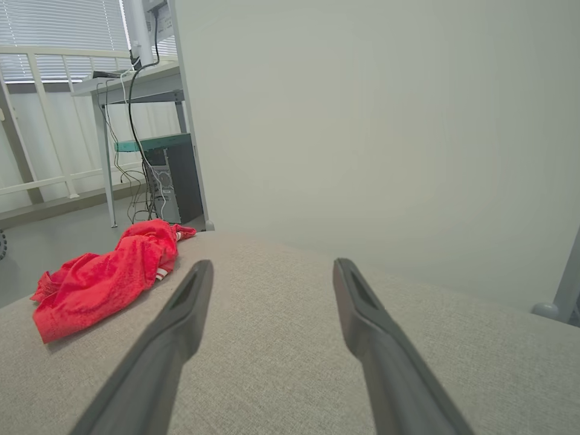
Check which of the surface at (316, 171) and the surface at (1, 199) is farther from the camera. surface at (1, 199)
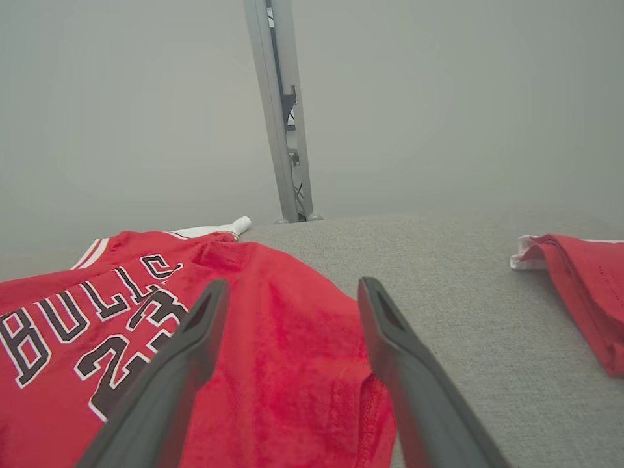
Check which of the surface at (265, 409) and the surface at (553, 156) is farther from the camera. surface at (553, 156)
